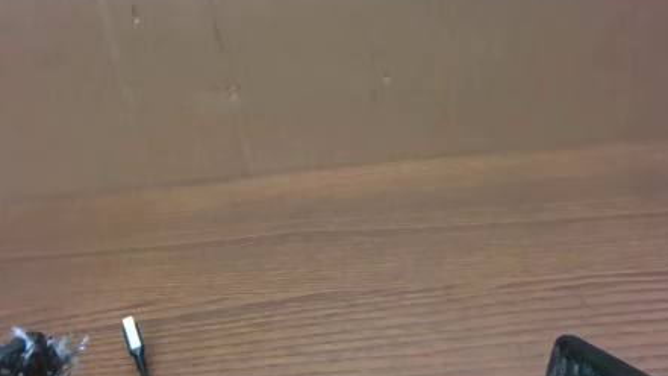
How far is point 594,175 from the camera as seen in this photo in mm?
532

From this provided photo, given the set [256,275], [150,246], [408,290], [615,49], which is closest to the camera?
[408,290]

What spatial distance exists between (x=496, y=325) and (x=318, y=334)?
0.128 m

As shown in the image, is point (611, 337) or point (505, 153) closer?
point (611, 337)

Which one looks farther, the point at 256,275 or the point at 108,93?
the point at 108,93

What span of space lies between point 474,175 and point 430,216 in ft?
0.334

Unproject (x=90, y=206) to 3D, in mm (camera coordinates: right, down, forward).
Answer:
(-327, 25, 641)

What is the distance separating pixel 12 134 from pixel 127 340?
455 millimetres

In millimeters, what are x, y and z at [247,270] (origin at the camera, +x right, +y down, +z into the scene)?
(-81, 77, 458)

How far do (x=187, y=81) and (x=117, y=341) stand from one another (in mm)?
338

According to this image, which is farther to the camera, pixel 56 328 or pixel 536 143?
pixel 536 143

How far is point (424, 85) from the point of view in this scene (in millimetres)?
591

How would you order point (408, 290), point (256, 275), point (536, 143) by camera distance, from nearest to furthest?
point (408, 290), point (256, 275), point (536, 143)

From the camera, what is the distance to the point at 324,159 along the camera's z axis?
0.640 metres

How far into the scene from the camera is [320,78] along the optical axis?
0.596 metres

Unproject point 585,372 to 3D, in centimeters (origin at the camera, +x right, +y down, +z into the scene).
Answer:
(4.3, 3.1, 8.6)

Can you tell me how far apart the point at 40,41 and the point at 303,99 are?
1.126ft

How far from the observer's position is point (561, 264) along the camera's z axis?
40.7 centimetres

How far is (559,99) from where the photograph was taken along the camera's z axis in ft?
1.925

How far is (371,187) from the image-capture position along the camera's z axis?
1.897 ft

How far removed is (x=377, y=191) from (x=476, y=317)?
229 millimetres

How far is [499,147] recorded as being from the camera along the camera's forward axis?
2.024 ft

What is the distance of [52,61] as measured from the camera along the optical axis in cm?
60.8
